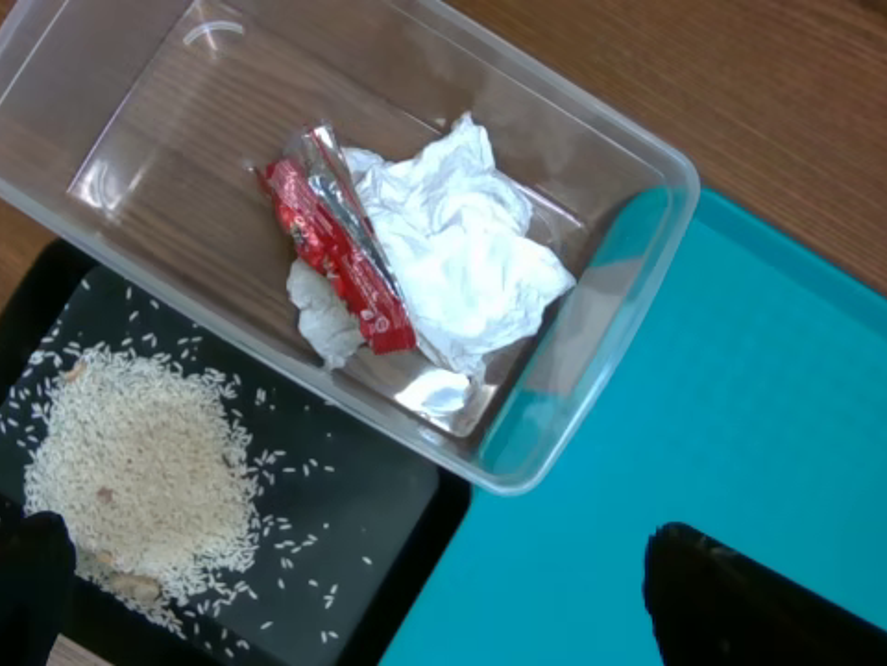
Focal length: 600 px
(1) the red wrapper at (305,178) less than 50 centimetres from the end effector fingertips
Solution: yes
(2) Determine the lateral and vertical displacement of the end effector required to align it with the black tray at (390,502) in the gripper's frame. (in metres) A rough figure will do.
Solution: right: 0.02 metres, down: 0.18 metres
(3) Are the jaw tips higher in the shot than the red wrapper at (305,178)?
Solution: no
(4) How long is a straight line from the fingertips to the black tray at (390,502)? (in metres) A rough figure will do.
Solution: about 0.28 metres
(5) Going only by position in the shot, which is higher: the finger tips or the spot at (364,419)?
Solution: the spot at (364,419)
